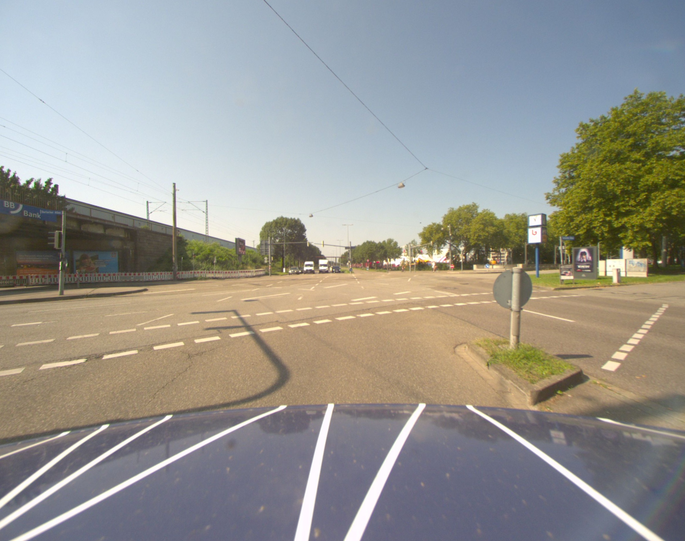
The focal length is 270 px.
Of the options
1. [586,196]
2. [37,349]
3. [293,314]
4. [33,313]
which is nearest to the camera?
[37,349]

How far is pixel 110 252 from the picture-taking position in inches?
1126

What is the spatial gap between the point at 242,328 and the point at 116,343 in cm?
266

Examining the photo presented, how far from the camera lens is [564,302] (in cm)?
1139

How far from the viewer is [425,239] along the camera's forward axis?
73.9 metres

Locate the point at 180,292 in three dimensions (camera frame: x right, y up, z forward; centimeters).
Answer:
(-1011, -137, 1634)

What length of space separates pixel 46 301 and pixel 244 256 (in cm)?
4166

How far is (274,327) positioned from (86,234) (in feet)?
111

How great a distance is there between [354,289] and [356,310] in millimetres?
7038

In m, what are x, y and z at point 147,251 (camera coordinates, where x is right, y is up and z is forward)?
(-24.25, 2.31, 32.46)

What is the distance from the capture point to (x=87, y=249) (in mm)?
27477

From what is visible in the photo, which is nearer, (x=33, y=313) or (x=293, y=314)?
(x=293, y=314)

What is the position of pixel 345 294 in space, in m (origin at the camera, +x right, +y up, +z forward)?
(0.11, -1.28, 14.37)

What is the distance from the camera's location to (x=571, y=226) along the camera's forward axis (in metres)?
28.9

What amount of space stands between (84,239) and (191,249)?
1152cm

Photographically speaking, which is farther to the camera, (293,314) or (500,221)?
(500,221)

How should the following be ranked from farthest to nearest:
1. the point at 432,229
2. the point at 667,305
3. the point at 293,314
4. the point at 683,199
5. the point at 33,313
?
the point at 432,229, the point at 683,199, the point at 667,305, the point at 33,313, the point at 293,314

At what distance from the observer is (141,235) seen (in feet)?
103

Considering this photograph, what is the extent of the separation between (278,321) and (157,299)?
31.2 feet

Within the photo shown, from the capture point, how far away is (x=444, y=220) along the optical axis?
72.2 m

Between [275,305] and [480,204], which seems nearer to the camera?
[275,305]

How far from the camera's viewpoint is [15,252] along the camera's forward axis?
2424cm

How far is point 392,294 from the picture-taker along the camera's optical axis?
554 inches
